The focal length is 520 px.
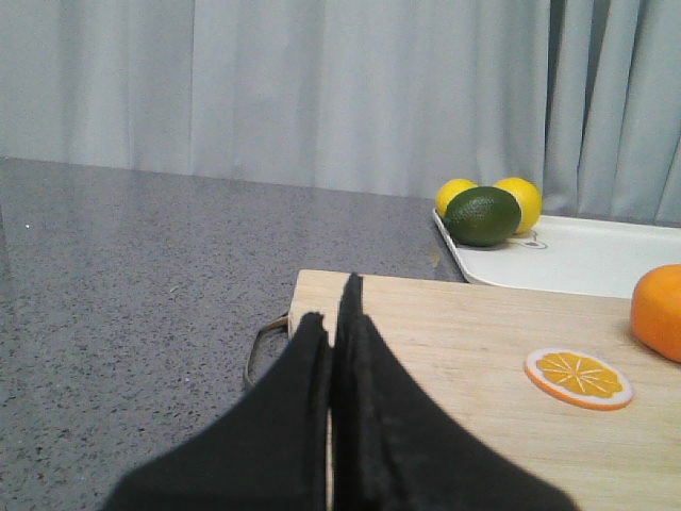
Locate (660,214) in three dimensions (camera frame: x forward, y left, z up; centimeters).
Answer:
(80.3, -48.6, 2.7)

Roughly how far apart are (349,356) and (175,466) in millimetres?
49

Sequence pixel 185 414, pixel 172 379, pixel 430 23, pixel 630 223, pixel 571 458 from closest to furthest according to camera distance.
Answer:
pixel 571 458
pixel 185 414
pixel 172 379
pixel 430 23
pixel 630 223

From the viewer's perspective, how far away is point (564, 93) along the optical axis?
29.04 inches

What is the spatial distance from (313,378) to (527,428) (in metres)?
0.204

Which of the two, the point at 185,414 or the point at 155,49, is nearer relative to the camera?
the point at 185,414

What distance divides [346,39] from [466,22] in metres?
0.165

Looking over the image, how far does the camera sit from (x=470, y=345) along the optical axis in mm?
330

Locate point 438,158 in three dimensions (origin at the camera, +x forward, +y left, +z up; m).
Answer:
(0.777, -0.145, 0.110)

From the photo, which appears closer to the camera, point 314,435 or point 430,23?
point 314,435

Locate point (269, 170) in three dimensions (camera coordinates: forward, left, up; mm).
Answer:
(778, 107, 91)

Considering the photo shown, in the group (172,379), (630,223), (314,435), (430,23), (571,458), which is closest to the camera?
(314,435)

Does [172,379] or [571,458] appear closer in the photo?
[571,458]

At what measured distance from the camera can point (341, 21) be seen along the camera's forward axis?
711 mm

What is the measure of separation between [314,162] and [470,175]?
23.6 centimetres

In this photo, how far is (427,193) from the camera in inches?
31.36

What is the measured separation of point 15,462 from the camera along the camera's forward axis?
22.4cm

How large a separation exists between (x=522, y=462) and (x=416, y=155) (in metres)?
0.584

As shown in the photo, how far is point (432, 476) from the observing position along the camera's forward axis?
0.201 ft

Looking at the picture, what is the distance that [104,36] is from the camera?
712 mm

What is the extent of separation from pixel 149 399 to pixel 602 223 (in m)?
0.627

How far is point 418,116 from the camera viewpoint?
0.755 meters

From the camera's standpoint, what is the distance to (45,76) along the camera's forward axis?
72.8 centimetres
